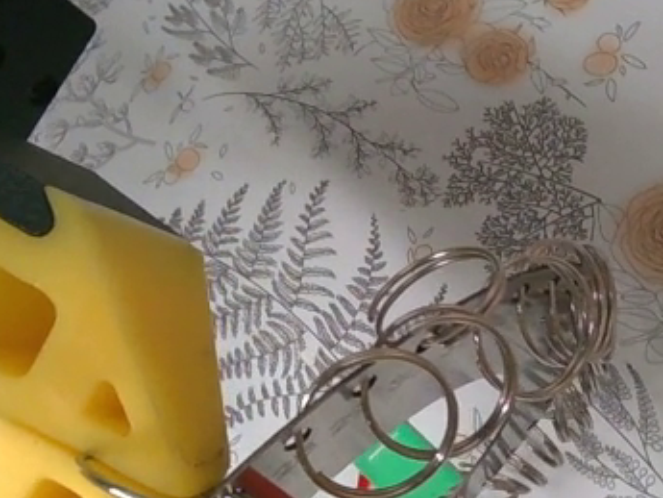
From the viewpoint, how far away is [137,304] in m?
0.093

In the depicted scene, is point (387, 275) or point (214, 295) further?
point (214, 295)

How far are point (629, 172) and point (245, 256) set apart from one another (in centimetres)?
15.6

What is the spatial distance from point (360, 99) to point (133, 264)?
9.51 inches

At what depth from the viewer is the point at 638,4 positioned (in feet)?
0.949

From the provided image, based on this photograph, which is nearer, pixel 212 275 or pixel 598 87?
pixel 598 87

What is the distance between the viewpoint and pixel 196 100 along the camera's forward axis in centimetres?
36.2

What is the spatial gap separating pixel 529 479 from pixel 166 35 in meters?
0.278

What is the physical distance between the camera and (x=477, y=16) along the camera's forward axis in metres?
0.318

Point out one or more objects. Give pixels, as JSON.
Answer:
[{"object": "green key", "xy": [408, 468]}, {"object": "keyring", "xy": [471, 345]}]

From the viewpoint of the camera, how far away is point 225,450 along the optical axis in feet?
0.341

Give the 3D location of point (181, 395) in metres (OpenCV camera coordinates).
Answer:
(-0.019, 0.018, 0.097)

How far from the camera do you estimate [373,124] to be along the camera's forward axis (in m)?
0.317

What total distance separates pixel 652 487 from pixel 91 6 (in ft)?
1.197

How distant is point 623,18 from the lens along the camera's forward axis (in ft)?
0.949

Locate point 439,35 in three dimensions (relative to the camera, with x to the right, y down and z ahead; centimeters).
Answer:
(4.7, -9.2, 32.2)

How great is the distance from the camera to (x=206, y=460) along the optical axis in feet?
0.320

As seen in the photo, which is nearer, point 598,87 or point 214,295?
point 598,87
